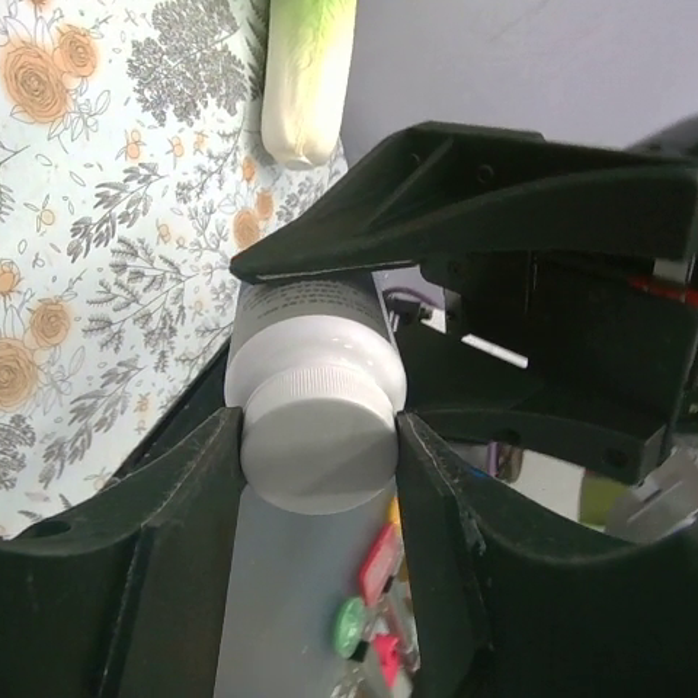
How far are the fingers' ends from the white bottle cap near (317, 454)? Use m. 0.014
